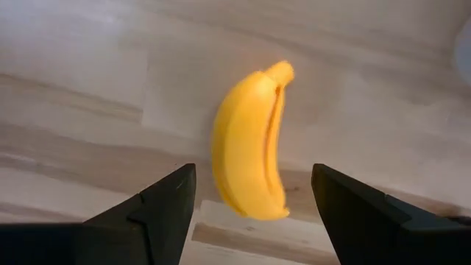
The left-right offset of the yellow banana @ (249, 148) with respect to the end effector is 0.004 metres to the left.
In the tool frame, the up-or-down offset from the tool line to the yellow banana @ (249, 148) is 0.010 metres up.
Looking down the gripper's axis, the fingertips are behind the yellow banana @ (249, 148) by 0.010 metres.
